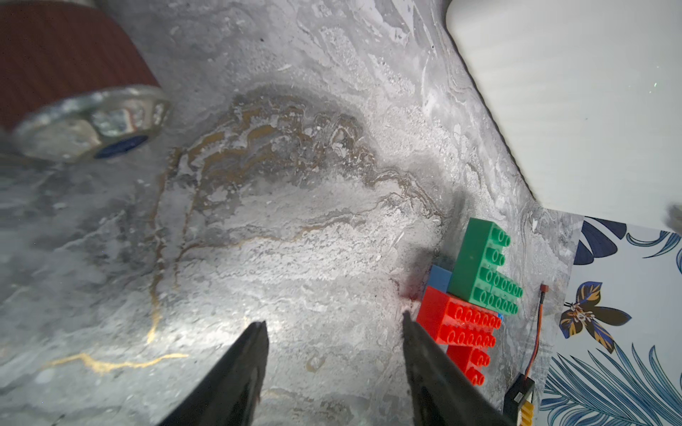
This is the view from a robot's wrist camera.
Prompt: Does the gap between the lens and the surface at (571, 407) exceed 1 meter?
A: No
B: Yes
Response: A

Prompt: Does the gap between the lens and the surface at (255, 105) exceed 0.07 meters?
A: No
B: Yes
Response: B

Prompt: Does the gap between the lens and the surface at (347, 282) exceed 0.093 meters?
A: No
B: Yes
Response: B

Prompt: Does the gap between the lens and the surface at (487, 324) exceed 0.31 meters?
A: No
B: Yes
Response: A

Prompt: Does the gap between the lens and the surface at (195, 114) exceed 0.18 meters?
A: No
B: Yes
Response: A

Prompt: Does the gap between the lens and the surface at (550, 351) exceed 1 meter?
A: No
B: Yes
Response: A

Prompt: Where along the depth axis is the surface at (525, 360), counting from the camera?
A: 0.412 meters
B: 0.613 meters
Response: A

